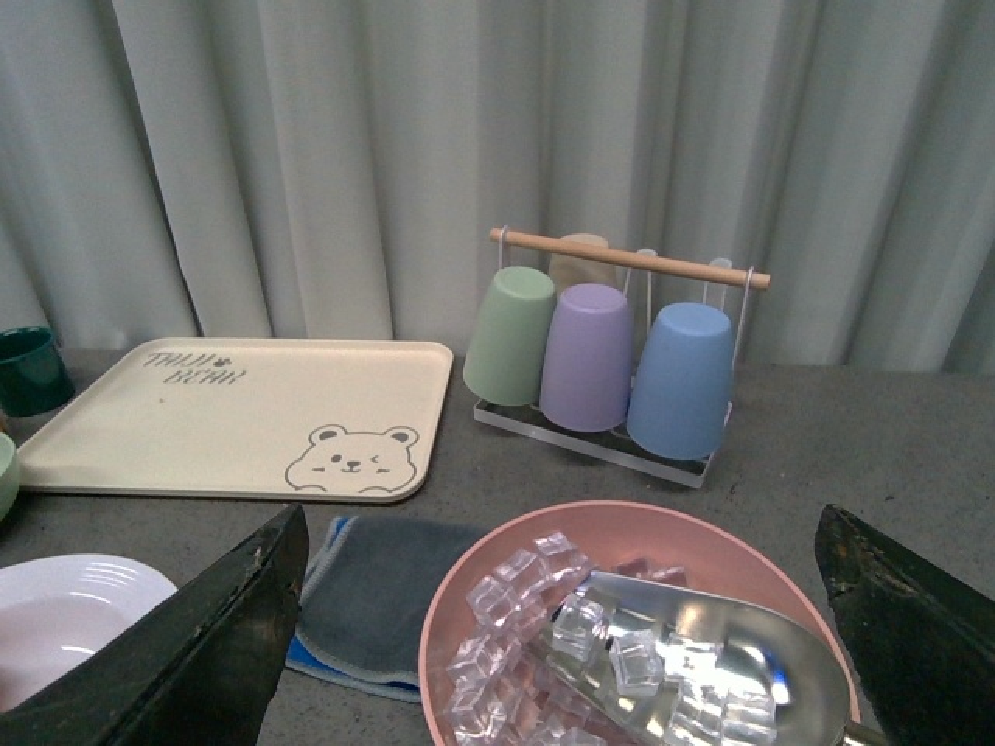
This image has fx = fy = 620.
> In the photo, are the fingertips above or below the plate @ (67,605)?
above
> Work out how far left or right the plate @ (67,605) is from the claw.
11.6 inches to the left
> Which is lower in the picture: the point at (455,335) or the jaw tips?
the jaw tips
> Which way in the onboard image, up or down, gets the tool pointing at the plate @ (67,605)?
down
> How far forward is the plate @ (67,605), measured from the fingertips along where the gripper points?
about 7.9 inches
